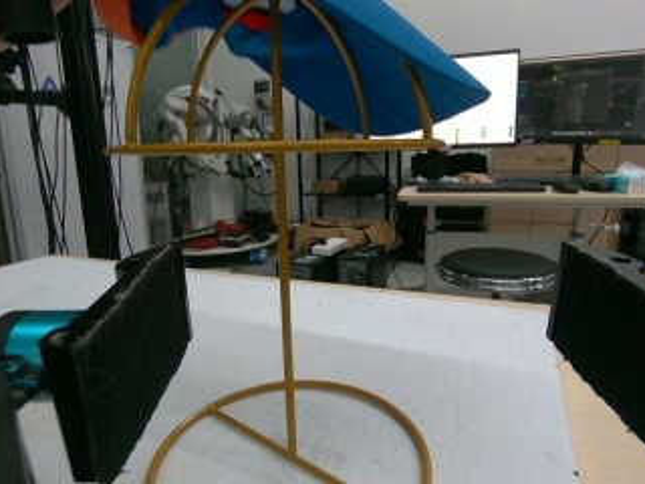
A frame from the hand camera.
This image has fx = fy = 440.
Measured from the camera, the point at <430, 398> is 1.0 feet away.
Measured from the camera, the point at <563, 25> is 8.6 feet away.
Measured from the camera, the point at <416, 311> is 1.6 feet away.
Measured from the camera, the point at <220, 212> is 10.7 feet away.
